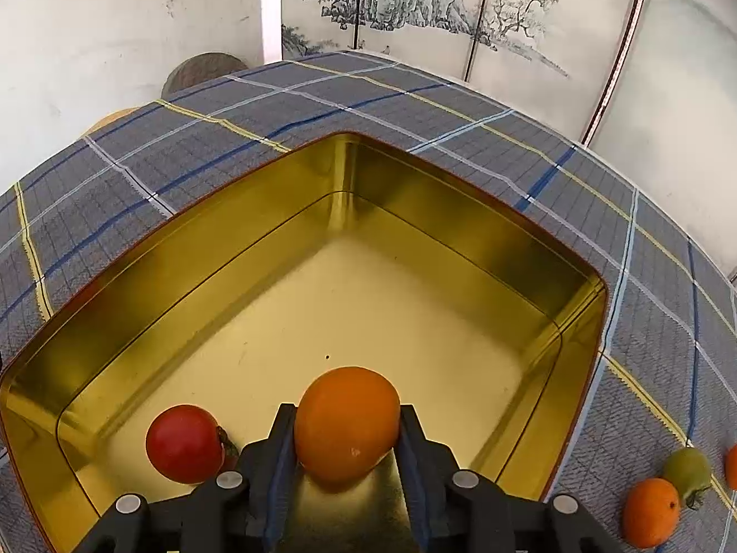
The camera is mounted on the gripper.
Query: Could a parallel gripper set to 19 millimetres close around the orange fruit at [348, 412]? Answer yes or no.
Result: No.
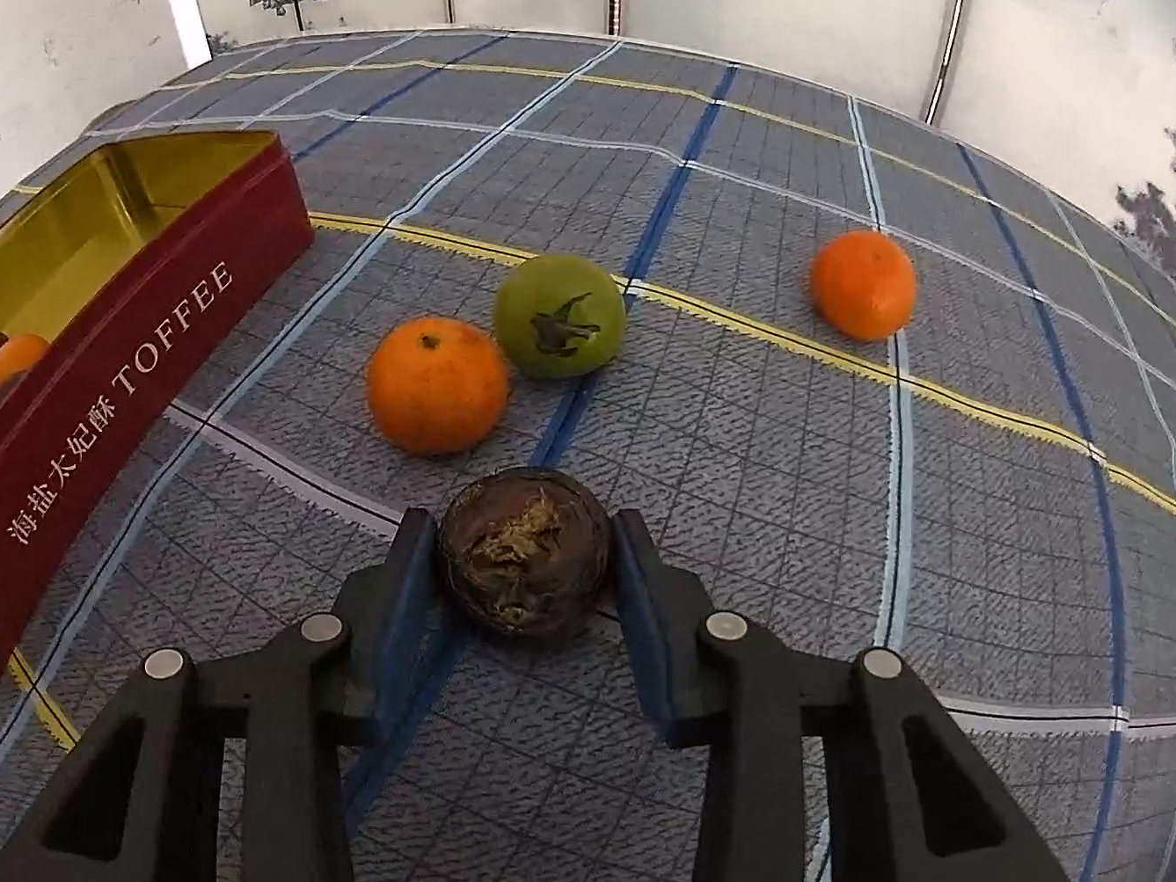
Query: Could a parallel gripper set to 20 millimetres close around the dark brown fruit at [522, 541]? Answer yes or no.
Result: No.
